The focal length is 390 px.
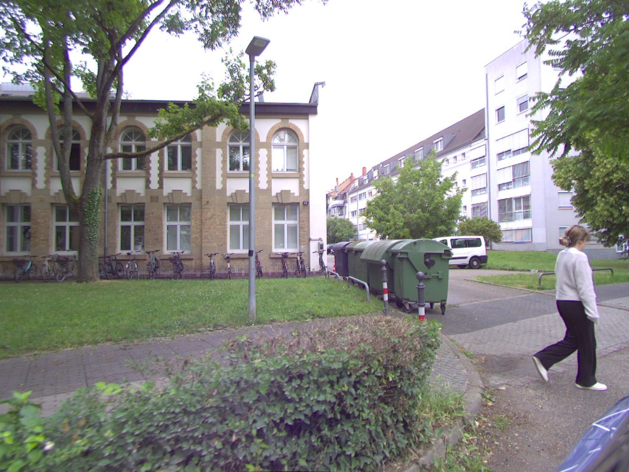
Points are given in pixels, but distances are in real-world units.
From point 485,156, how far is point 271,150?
3329 centimetres

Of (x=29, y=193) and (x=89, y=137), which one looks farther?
(x=29, y=193)

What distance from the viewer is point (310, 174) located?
1830cm

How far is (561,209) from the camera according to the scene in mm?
36109

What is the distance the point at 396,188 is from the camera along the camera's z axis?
37.7 metres

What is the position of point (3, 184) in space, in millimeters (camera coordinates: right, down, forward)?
(-13852, -2214, 16583)

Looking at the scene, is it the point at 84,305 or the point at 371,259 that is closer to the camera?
the point at 84,305

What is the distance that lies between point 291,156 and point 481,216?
32324 mm

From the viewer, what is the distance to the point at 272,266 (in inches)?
710

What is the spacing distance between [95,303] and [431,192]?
28603 mm

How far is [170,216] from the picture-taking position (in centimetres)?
1823

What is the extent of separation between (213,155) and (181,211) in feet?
9.86

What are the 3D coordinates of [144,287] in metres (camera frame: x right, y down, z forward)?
(-4.73, 1.38, 10.61)

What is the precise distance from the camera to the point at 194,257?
57.7 feet

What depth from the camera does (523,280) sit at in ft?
42.7

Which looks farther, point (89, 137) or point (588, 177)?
point (588, 177)

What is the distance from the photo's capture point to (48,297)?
29.3ft

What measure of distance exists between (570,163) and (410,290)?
20.4 meters

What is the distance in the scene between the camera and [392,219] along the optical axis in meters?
33.5

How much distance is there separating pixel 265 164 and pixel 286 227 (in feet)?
9.90

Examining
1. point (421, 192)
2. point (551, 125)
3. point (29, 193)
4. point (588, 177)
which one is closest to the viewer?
point (551, 125)

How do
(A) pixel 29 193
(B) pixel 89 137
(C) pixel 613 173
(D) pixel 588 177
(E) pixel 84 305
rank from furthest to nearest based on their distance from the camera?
1. (D) pixel 588 177
2. (C) pixel 613 173
3. (A) pixel 29 193
4. (B) pixel 89 137
5. (E) pixel 84 305

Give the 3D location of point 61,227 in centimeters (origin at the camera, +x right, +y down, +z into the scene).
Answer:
(-1274, -42, 1888)
